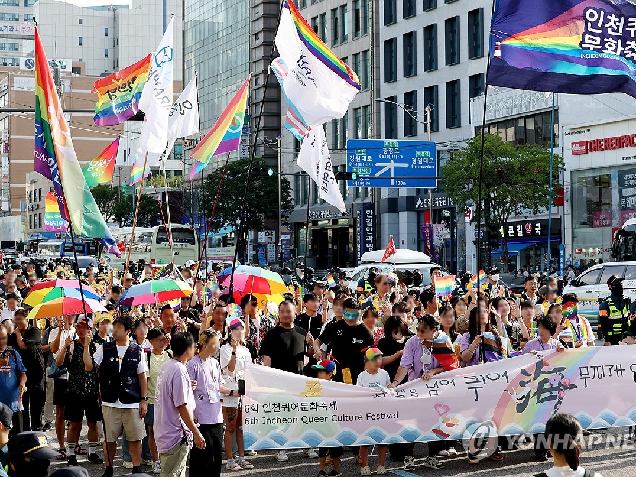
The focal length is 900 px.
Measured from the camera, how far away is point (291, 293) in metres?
16.3

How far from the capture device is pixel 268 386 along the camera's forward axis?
345 inches

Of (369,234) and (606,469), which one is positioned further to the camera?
(369,234)

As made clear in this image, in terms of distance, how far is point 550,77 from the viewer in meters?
9.91

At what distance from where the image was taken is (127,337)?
906 centimetres

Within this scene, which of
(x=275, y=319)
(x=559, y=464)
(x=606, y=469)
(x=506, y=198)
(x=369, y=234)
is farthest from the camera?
(x=369, y=234)

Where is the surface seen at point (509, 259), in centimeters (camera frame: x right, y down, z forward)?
(973, 105, 4543)

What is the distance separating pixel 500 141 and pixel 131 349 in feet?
105

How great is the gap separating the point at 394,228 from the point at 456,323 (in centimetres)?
4396

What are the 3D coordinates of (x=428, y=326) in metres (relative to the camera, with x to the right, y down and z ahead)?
(1.09, 0.87, 8.89)

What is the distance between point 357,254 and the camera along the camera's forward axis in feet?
188

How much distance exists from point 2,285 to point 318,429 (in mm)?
13076

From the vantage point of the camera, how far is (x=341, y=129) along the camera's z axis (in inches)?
2356

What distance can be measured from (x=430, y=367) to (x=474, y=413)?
0.62 meters

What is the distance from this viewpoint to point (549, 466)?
8827 mm

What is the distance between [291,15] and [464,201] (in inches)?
1116

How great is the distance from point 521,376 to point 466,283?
11.2m

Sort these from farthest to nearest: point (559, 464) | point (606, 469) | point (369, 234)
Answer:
point (369, 234) > point (606, 469) > point (559, 464)

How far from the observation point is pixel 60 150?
903 cm

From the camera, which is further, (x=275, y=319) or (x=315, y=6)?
(x=315, y=6)

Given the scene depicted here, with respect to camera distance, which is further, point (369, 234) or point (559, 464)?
point (369, 234)

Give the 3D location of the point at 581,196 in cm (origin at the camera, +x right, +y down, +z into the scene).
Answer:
(1221, -194, 4140)
